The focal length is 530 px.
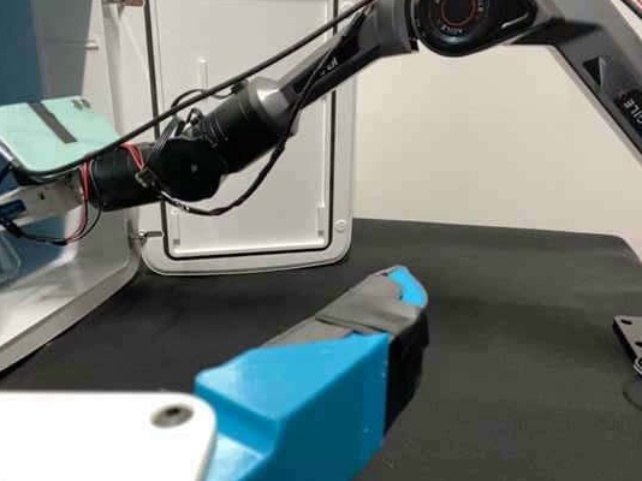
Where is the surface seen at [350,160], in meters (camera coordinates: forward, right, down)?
(0.662, 0.037, -0.099)

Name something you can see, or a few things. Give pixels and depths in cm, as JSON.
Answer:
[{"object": "open door", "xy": [259, 36], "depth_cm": 59.2}]

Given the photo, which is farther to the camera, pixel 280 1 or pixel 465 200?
pixel 465 200

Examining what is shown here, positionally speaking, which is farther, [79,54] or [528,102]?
[528,102]

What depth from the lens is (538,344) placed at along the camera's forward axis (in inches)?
20.43

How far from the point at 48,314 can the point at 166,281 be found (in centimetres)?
15.5

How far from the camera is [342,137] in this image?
647 millimetres

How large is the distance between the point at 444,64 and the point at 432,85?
0.033 m

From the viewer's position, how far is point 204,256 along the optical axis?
654 millimetres

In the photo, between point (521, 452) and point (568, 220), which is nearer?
point (521, 452)

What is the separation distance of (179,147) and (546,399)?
36.7 centimetres

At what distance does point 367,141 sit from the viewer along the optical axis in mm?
819

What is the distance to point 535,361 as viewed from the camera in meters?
0.492

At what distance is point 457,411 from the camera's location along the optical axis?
1.388 ft

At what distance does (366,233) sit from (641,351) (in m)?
0.403

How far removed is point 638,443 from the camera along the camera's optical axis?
15.46 inches

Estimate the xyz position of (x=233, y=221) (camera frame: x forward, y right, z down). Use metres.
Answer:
(0.655, -0.107, -0.023)

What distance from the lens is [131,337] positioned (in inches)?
20.59
